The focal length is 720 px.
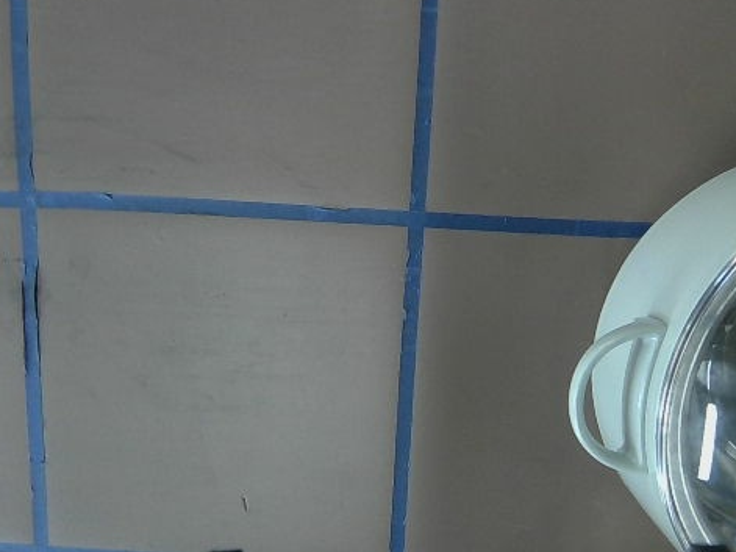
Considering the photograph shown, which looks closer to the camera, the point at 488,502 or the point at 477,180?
the point at 477,180

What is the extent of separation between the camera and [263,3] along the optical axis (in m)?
0.431

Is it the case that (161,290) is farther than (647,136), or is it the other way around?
(161,290)

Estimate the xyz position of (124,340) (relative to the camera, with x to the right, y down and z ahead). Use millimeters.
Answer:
(-155, 41, 469)

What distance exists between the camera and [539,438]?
45.9 cm

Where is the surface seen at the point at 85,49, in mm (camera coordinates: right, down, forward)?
(-168, -134, 443)

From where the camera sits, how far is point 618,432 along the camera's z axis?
352 millimetres

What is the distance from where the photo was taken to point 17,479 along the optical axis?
0.489m

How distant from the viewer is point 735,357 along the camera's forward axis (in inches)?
15.88

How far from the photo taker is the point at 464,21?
1.392ft

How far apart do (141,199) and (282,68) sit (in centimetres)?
11.8

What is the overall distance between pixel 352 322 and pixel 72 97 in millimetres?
216

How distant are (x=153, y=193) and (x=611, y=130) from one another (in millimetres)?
280

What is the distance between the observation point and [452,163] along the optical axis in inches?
17.21

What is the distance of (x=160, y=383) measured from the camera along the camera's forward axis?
471 mm

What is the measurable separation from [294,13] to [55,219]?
0.194 metres

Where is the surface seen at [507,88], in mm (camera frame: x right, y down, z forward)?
(82, -111, 428)

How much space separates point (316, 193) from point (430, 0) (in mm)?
130

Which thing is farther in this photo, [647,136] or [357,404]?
[357,404]

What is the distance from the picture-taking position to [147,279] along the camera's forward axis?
0.462 m

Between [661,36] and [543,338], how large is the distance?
0.192 meters
